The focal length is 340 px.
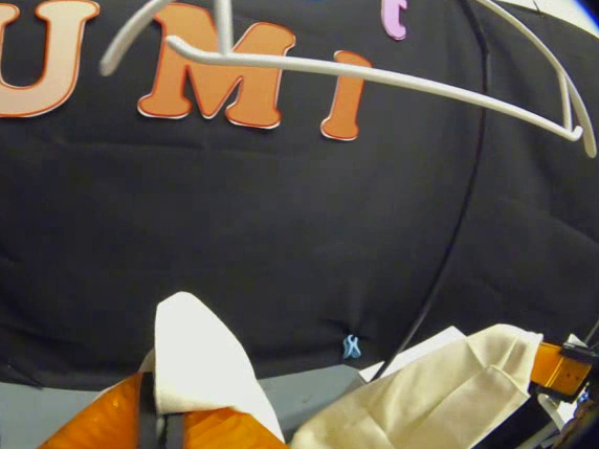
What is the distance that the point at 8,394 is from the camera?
27.84 inches

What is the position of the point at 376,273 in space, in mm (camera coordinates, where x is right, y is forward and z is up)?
(326, 1337, -217)

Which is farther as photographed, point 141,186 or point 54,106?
point 141,186

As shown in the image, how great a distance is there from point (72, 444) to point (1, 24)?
80.6cm

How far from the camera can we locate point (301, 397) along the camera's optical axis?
1290 mm

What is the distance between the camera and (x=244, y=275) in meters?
0.985

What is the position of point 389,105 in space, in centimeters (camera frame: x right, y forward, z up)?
(33.1, 102.6, 42.4)

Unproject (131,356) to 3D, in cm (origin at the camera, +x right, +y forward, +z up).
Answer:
(-52.0, 93.3, -51.4)

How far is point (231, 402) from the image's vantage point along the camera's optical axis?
0.343 ft

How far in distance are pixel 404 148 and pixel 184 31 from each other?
2.718 ft

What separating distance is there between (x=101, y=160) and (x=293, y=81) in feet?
1.751

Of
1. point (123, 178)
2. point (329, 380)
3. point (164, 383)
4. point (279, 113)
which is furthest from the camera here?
point (329, 380)

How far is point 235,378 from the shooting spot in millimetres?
112

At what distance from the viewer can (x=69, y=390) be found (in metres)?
0.867

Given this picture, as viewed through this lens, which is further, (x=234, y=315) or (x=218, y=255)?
(x=234, y=315)

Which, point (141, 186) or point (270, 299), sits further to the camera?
point (270, 299)

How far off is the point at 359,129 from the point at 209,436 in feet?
3.315

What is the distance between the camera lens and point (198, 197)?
793 mm

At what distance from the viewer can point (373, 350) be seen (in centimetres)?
166.8

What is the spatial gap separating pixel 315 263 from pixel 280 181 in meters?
0.365

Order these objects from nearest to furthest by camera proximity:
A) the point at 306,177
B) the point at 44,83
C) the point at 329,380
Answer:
1. the point at 44,83
2. the point at 306,177
3. the point at 329,380

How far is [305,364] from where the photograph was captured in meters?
1.431

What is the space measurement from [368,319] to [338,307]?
0.271 m
